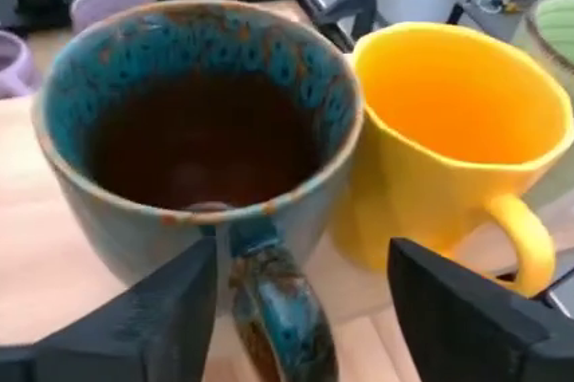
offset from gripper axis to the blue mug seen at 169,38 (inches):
left 1.8 / up 1.9
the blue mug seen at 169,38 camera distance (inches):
6.3
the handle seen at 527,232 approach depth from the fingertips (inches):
1.2
